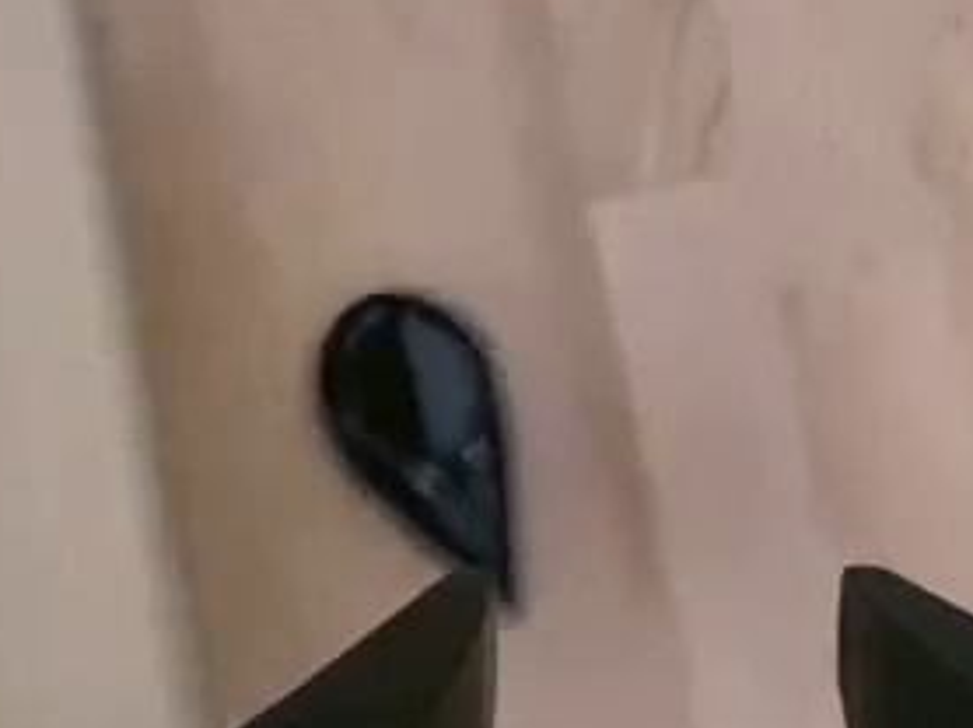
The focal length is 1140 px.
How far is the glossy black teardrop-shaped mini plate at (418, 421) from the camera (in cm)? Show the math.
Real size ≈ 4.5 cm
Edges: (344, 460), (504, 440)
Apparent size = √((504 − 344)² + (460 − 440)²) = 161 px
Depth = focal length × real size / apparent size = 1140 × 4.5 / 161 = 31.9 cm
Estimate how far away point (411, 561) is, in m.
0.318
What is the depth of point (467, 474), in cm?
31.0
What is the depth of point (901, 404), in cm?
31.7
